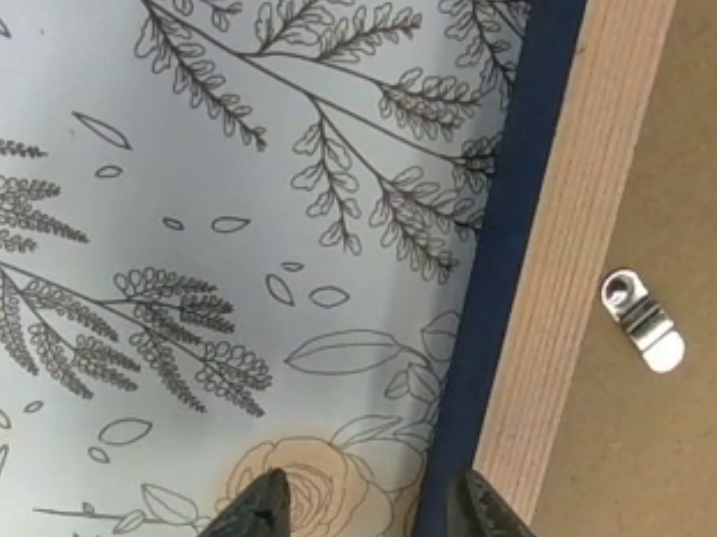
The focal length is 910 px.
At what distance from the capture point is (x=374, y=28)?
5.76 inches

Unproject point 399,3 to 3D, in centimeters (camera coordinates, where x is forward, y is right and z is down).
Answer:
(14.6, 0.7, -4.1)

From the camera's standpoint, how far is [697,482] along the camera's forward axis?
18.9cm

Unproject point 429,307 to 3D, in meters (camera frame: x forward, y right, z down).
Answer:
(0.163, 0.013, 0.007)

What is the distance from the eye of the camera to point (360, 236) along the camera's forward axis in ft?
0.510

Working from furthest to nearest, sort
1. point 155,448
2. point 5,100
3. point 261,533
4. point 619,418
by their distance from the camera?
point 619,418 → point 155,448 → point 5,100 → point 261,533

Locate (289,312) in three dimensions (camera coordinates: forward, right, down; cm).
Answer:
(15.6, -1.2, 0.8)

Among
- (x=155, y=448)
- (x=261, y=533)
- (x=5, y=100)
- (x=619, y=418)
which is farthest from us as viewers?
(x=619, y=418)

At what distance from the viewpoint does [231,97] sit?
0.471 ft

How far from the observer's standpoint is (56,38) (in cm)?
13.5

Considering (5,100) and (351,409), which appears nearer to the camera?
(5,100)

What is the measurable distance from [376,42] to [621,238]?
0.058 metres

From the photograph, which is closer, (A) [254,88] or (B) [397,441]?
(A) [254,88]

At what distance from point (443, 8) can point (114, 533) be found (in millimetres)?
106

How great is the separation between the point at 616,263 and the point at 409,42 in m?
0.057

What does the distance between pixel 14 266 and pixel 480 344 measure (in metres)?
0.078

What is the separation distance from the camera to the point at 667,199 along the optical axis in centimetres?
16.7

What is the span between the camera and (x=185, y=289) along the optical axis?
150 mm

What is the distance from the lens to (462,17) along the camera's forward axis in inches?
5.89

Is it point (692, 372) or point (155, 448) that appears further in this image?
point (692, 372)

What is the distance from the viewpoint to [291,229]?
15.2 centimetres

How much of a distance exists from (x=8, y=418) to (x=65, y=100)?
53mm
